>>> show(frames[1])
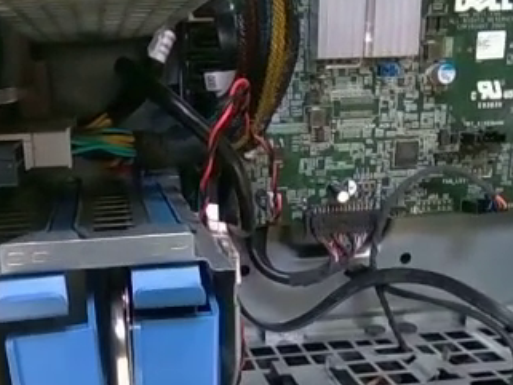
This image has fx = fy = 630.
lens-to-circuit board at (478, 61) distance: 304 mm.
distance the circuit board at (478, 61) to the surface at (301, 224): 104 mm.
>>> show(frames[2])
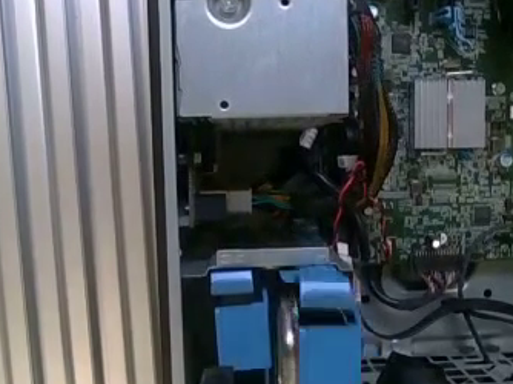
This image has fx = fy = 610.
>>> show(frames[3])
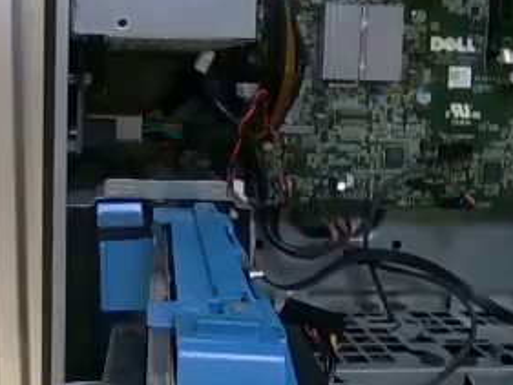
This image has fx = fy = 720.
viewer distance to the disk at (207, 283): 162 mm.
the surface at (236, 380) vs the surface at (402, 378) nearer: The surface at (236, 380).
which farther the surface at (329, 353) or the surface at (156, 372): The surface at (329, 353).
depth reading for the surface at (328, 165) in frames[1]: 295 mm.
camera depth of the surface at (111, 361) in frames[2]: 392 mm.
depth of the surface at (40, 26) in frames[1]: 185 mm.
